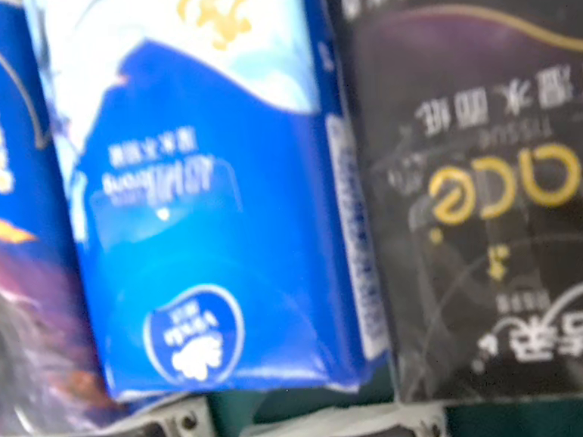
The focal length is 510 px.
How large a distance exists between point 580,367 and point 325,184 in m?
0.043

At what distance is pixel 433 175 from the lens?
7.3cm

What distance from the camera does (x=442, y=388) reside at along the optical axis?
0.231ft

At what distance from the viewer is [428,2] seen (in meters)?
0.074

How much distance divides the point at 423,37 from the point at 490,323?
39 millimetres

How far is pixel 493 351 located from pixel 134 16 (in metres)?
0.072

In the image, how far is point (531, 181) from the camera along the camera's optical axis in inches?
2.57

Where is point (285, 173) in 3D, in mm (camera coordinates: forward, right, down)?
(78, 0, -6)

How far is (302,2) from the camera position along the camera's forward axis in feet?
0.258

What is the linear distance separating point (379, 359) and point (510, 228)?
27mm

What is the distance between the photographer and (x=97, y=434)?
108mm

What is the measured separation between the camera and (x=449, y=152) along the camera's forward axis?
0.235ft

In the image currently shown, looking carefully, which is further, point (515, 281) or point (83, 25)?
point (83, 25)

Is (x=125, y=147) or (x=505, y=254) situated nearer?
(x=505, y=254)

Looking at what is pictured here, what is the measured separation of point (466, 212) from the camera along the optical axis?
0.229 ft

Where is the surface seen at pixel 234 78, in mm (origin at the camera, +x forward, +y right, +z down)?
(81, -7, -18)
